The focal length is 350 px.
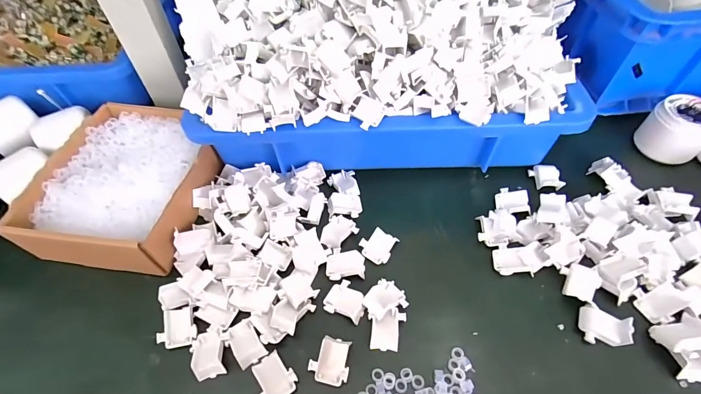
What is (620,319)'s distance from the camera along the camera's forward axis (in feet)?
0.90

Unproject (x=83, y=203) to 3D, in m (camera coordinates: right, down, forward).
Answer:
(-0.241, 0.006, 0.319)

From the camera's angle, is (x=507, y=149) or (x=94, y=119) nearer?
(x=507, y=149)

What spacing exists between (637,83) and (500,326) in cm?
32.2

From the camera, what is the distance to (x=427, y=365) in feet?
0.88

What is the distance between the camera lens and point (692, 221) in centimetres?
32.3

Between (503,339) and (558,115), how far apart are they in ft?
0.65

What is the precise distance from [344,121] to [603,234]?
25.0cm

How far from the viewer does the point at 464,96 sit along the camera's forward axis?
12.30 inches

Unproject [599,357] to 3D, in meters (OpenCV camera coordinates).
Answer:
(0.189, 0.122, 0.269)

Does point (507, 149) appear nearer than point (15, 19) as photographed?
Yes

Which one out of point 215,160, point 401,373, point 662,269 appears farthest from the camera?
point 215,160

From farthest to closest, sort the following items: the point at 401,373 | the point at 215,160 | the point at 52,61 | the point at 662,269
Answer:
the point at 52,61, the point at 215,160, the point at 662,269, the point at 401,373

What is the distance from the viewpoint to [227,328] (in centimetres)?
28.4

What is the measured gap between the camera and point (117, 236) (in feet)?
0.99

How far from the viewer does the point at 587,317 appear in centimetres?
28.0

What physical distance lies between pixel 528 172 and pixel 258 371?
32.1 cm

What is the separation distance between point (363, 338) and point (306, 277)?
0.229 feet

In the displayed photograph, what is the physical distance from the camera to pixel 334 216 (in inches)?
13.60

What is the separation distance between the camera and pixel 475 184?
372 millimetres

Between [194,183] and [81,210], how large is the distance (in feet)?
0.32

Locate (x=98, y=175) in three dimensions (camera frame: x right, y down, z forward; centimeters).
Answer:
(-24.1, -2.0, 33.9)

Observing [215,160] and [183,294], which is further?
[215,160]
